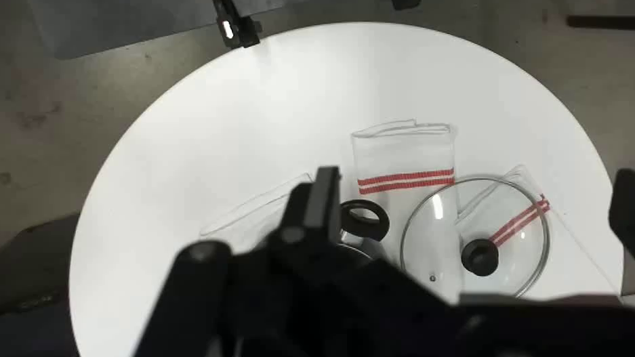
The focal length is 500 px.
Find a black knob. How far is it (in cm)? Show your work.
Pixel: (480, 255)
Endpoints: (479, 238), (479, 276)
Span in pixels = 276 - 238 = 38 px
Physical span ≈ 5.7 cm
Distance from the camera = focal length × physical span / span in pixels = 500 × 5.7 / 38 = 75.0 cm
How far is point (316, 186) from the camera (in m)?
0.143
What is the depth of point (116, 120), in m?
1.469
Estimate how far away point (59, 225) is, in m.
1.387
